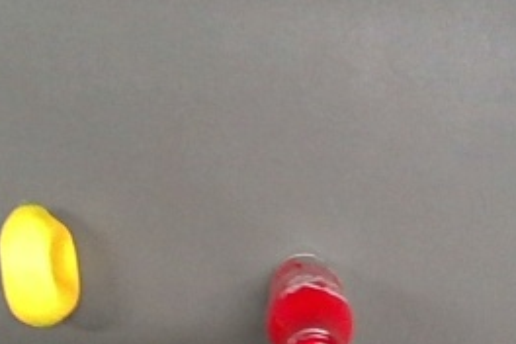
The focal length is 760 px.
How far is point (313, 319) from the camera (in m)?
0.414
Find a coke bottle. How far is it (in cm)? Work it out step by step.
Pixel: (309, 319)
Edges: (266, 323), (352, 323)
Size in the image = 352 - 266 = 86 px
Physical size ~ 4.9 cm
Distance = focal length * physical size / size in the image = 760 * 4.9 / 86 = 43.3 cm
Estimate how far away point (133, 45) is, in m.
0.529
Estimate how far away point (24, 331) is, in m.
0.558
